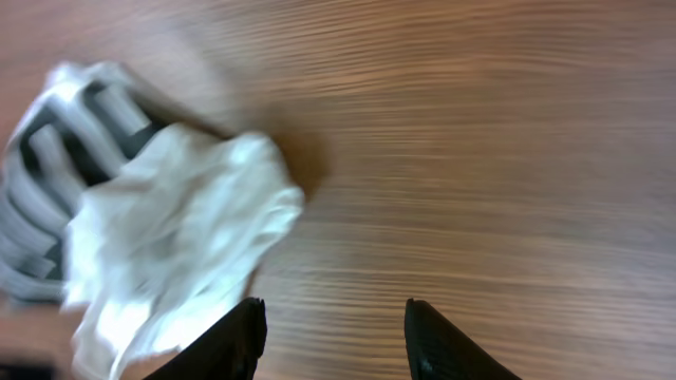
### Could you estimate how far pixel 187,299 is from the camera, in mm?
231 millimeters.

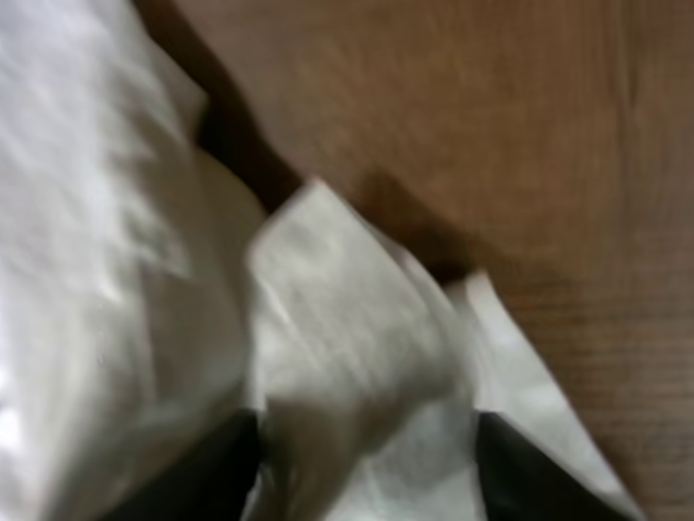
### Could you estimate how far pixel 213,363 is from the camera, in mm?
119 millimeters.

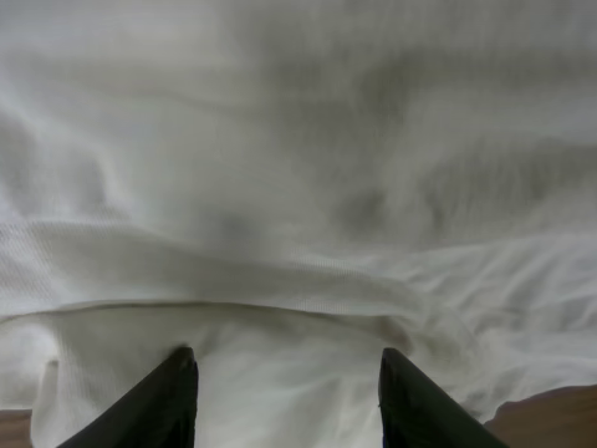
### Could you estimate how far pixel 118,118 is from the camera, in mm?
83 millimeters.

